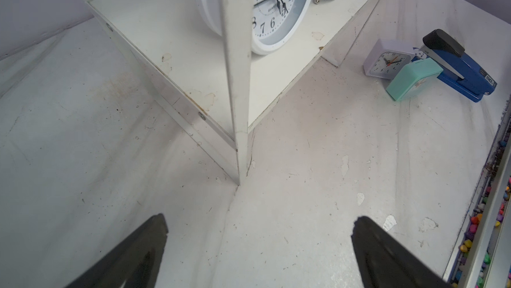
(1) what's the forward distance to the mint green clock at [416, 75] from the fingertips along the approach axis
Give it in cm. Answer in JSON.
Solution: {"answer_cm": 24.7}
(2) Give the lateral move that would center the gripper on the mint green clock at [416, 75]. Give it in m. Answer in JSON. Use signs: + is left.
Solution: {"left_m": -0.252}
